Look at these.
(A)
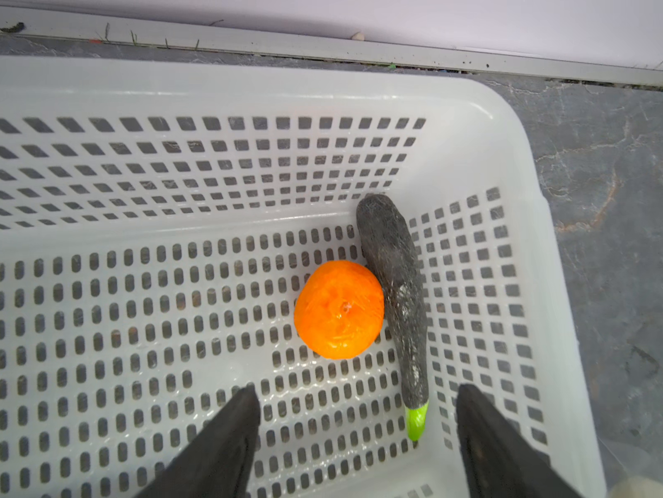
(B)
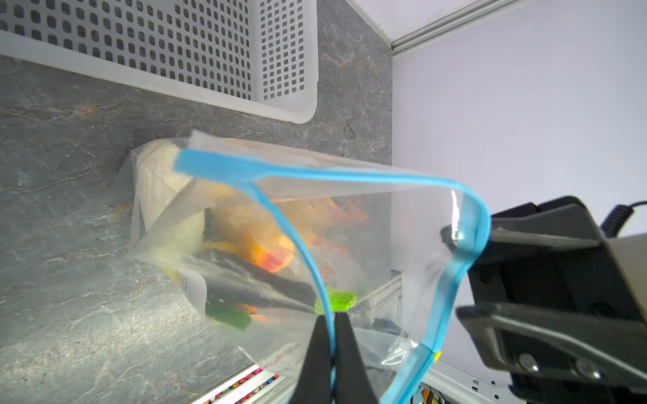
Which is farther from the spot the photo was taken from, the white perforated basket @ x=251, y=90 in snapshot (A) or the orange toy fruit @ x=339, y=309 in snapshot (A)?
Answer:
The orange toy fruit lies farther out.
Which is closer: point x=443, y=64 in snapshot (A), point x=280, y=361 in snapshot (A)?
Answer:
Point x=280, y=361 in snapshot (A) is nearer the lens.
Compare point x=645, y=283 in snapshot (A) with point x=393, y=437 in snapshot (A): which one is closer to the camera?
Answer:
Point x=393, y=437 in snapshot (A) is closer.
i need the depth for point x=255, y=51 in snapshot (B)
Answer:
About 14.3 inches.
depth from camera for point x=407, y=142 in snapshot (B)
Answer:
About 29.3 inches.
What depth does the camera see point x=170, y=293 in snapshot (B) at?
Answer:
Roughly 11.3 inches from the viewpoint.
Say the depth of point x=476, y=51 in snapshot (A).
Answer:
Looks like 11.1 inches.
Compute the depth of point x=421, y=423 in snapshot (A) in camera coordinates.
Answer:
Maybe 7.7 inches.
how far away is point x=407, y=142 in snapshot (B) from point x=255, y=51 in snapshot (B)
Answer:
I get 21.2 inches.
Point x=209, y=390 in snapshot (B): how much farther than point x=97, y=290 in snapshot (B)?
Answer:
3.5 inches behind.
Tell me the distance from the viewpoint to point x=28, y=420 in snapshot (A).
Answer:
Its depth is about 7.0 inches.
